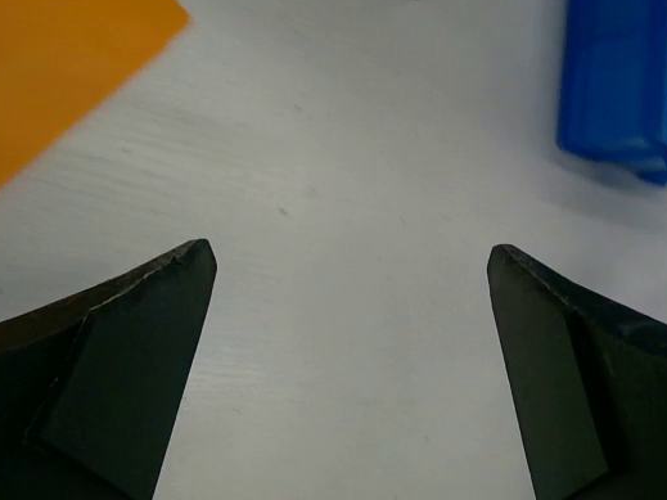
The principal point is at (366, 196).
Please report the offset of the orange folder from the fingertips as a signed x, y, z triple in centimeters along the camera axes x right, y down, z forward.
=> [-11.8, -9.3, 5.6]
